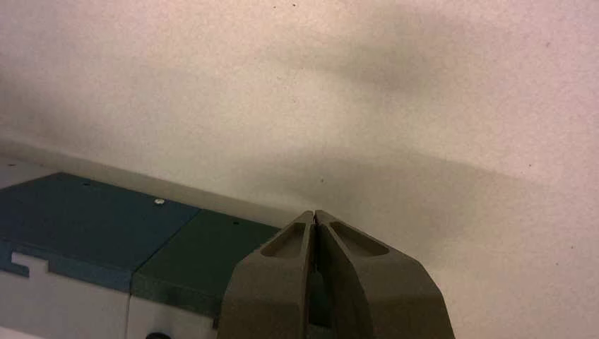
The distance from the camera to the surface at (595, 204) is 17.7 cm.
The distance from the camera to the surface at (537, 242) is 18.5 cm.
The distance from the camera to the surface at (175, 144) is 19.4 cm.
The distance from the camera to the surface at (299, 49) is 17.6 cm.
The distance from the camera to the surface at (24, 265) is 13.0 cm.
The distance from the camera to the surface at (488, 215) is 18.4 cm.
